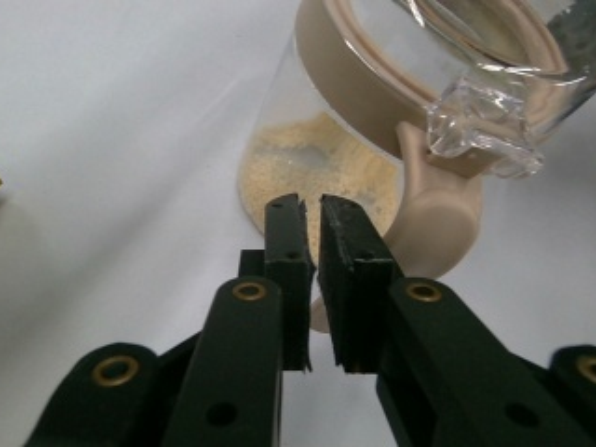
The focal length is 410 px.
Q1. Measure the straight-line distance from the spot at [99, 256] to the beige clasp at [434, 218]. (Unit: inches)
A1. approx 4.6 inches

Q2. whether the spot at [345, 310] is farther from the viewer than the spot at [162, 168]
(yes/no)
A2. No

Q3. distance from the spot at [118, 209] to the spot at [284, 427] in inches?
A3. My estimate is 4.0 inches.

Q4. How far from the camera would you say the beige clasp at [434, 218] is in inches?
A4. It's roughly 3.5 inches from the lens.

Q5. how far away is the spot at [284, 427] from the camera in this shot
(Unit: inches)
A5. The spot at [284, 427] sits about 5.6 inches away.

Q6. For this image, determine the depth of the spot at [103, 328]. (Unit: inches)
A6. The spot at [103, 328] sits about 5.3 inches away.

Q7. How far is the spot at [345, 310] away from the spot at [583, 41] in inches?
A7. Straight line: 4.9 inches.

